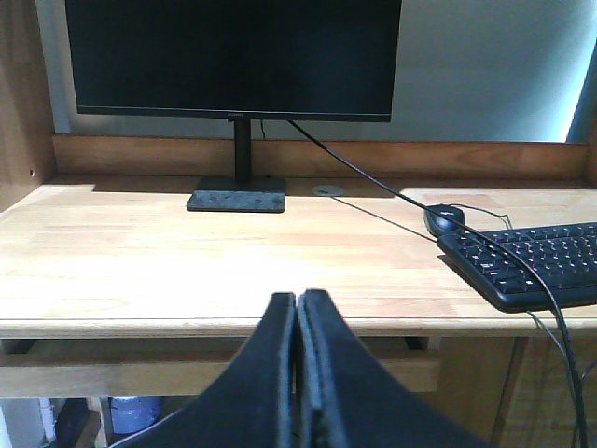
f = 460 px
The distance of the monitor stand located at [234, 199] from the spot at [230, 382] is about 783 millimetres.
From the lens, the monitor stand located at [234, 199] is about 849 millimetres away.
The camera is separated from the spot at [574, 197] by 943 millimetres.
Taking depth into account, the spot at [363, 112] and the spot at [201, 49] are 290 millimetres apart.
The camera's distance to the spot at [230, 382] comes out to 75 millimetres.
The estimated distance from the spot at [37, 96] to the spot at [250, 63] is 432 millimetres.
Of the two, the spot at [37, 96] and the spot at [367, 229], the farther is the spot at [37, 96].
Measured from the camera, the spot at [250, 63] is 775 millimetres away.
